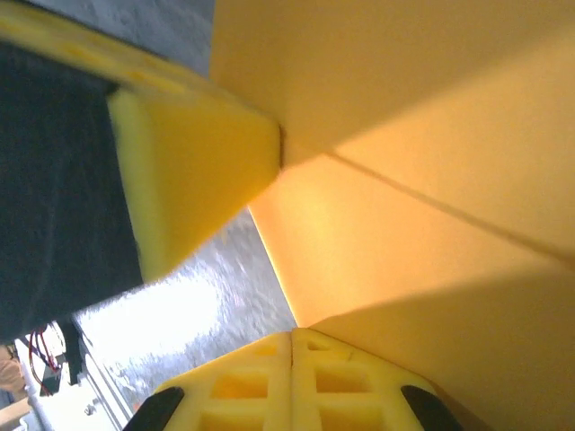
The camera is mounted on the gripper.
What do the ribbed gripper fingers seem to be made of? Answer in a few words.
Molded or printed plastic
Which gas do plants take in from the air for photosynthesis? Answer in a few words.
Carbon dioxide
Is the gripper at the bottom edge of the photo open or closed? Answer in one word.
Closed
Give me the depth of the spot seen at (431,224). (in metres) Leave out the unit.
0.062
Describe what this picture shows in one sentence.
A close-up view shows yellow ribbed gripper fingers near large flat orange-yellow surfaces, with a yellow and dark object on the left and a shiny grey surface behind.
